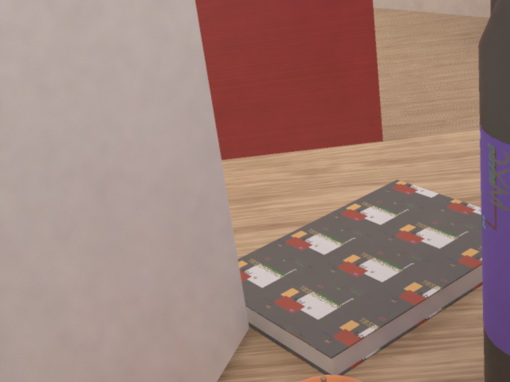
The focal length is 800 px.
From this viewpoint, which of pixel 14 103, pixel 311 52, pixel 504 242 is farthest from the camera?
pixel 311 52

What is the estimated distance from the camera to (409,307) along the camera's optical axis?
1.559ft

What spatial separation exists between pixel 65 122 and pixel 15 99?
0.031 meters

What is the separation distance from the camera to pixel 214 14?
1.840m

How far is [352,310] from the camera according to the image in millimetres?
480

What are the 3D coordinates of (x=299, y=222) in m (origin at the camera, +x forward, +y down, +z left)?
(0.628, 0.025, -0.035)

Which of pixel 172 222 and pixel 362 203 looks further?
pixel 362 203

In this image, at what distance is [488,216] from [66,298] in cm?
19.2

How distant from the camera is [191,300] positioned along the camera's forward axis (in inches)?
16.68

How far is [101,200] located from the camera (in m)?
0.339

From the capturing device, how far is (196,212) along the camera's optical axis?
1.396 ft

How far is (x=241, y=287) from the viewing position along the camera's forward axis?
0.487 meters

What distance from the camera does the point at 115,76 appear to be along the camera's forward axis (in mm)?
347

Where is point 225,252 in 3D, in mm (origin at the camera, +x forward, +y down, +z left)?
(464, 36, 17)

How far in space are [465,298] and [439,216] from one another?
0.274 ft

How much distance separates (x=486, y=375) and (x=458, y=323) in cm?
6.7

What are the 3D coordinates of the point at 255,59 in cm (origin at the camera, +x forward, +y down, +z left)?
(188.2, -30.9, -0.1)

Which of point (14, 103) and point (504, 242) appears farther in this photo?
point (504, 242)

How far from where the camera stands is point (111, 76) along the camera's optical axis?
34.4 cm

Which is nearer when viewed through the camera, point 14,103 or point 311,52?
point 14,103

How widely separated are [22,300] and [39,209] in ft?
0.111

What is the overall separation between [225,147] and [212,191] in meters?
1.539

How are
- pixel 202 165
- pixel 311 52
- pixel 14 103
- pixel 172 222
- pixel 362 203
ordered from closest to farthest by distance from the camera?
pixel 14 103, pixel 172 222, pixel 202 165, pixel 362 203, pixel 311 52
